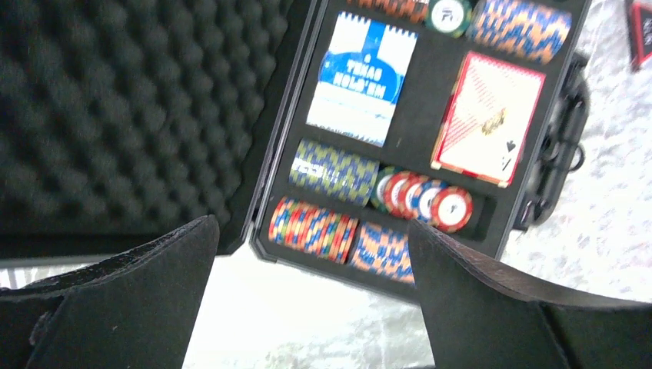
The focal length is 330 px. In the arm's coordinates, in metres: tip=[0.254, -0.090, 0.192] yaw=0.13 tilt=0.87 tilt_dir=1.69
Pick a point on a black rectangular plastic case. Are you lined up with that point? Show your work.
Black rectangular plastic case: pixel (51, 244)
Going straight down, the gripper lands at: (316, 205)
Offset right in the image ≈ -0.144 m
Offset up in the image ≈ -0.015 m
Image right, in the arm's axes = (cos(yaw), sin(yaw)) = (cos(0.13), sin(0.13)) = (0.992, 0.130)
Image up, in the arm's axes = (-sin(yaw), cos(yaw)) = (-0.130, 0.992)
Move = offset right × image right + offset up × image up = -0.144 × (0.992, 0.130) + (-0.015) × (-0.130, 0.992) = (-0.141, -0.034) m
New position = tip + move = (0.254, -0.090) + (-0.141, -0.034) = (0.113, -0.124) m
Distance to move = √((-0.141)² + (-0.034)²) = 0.145 m
Lined up (within 0.02 m)? 0.145 ≥ 0.02, so no
